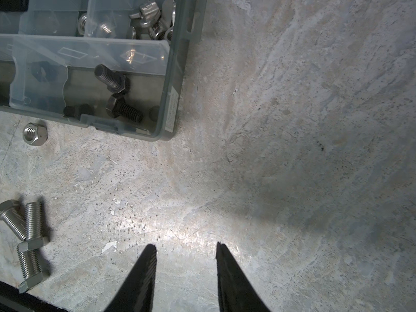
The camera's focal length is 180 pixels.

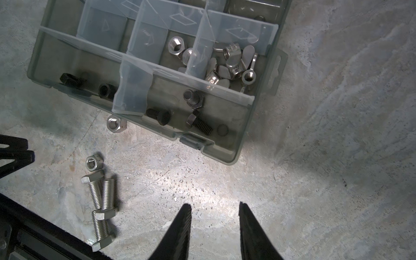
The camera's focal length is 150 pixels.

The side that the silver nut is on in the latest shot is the left.
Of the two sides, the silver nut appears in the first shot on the left.
